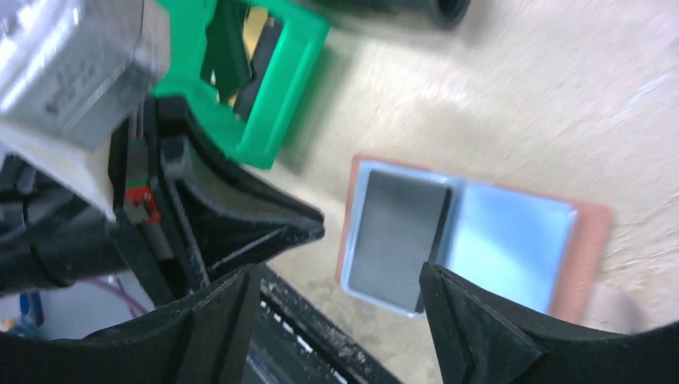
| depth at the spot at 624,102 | 17.5 cm |
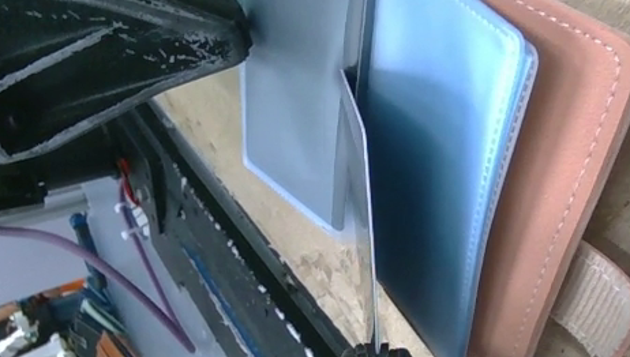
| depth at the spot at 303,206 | 20.7 cm |
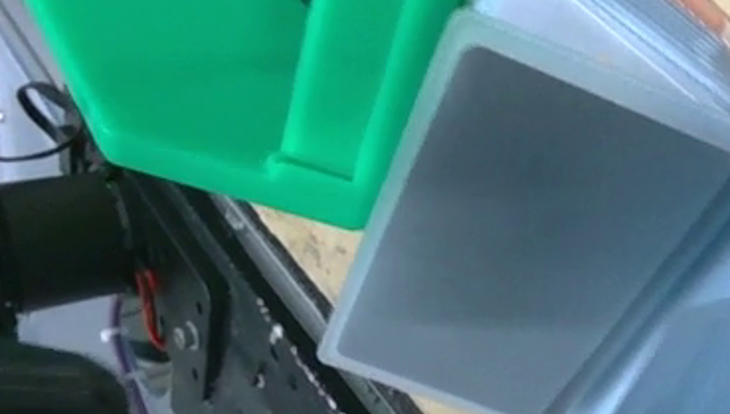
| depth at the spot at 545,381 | 18.0 cm |
